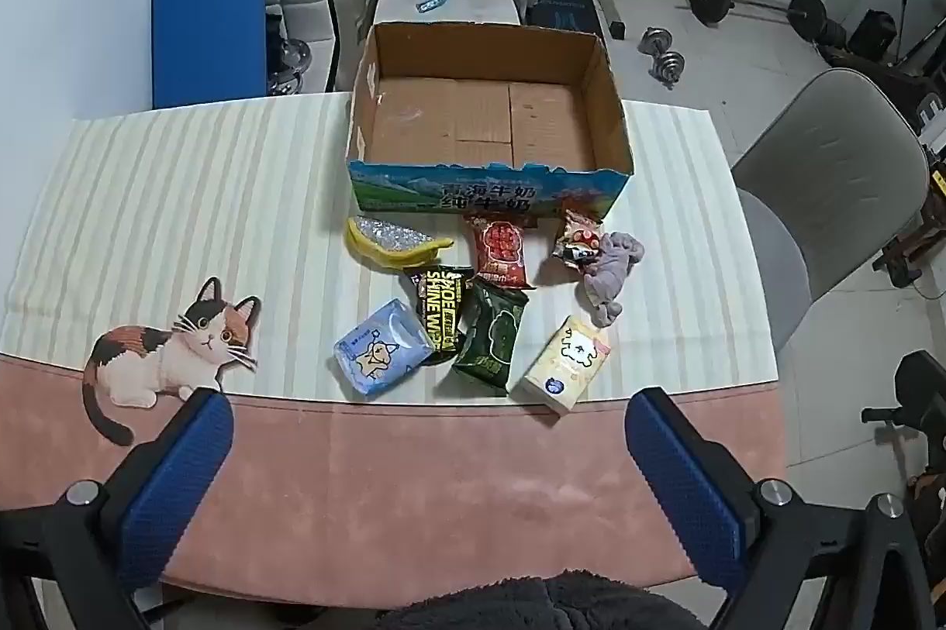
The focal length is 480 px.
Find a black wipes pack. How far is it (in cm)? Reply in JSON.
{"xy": [440, 311], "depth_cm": 53.5}
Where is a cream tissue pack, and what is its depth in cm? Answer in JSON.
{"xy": [567, 365], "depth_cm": 48.9}
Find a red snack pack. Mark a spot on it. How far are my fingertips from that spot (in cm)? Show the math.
Where the fingertips would meet: at (427, 374), depth ≈ 13.1 cm
Red snack pack: at (501, 251), depth ≈ 56.0 cm
Ahead = object depth - fingertip depth = 56.0 - 13.1 = 42.9 cm
Right of the fingertips ≈ 8.6 cm
Down from the fingertips ≈ -3.3 cm
Straight-line distance = √(ahead² + right² + down²) = √(42.9² + 8.6² + (-3.3)²) = 43.9 cm
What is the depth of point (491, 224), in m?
0.580
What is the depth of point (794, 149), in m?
0.818
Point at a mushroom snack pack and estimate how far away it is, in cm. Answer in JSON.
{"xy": [580, 239], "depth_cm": 56.2}
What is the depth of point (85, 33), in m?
0.685
